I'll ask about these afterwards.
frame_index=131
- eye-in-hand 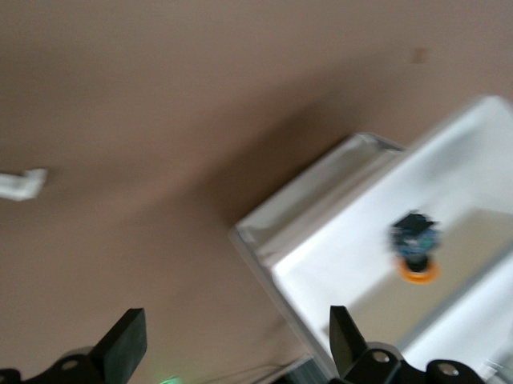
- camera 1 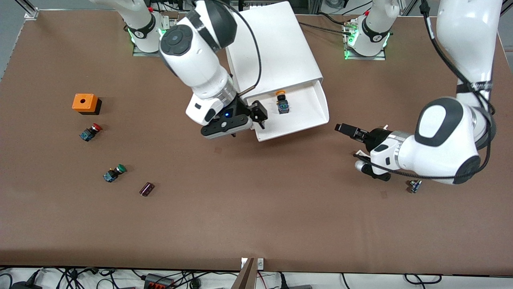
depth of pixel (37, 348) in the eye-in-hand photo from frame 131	433 mm
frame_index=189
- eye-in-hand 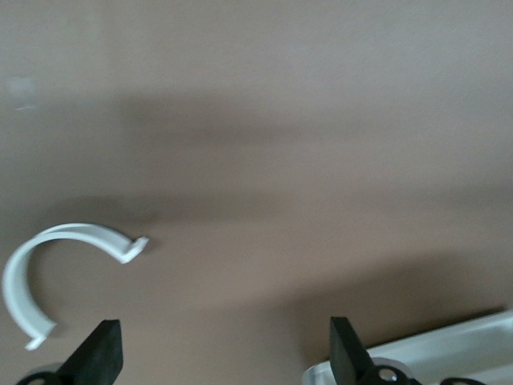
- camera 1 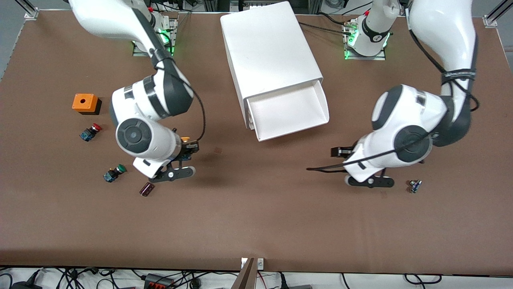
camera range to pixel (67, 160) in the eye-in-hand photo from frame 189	361 mm
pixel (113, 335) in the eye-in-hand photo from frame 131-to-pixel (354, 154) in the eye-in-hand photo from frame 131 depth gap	385 mm
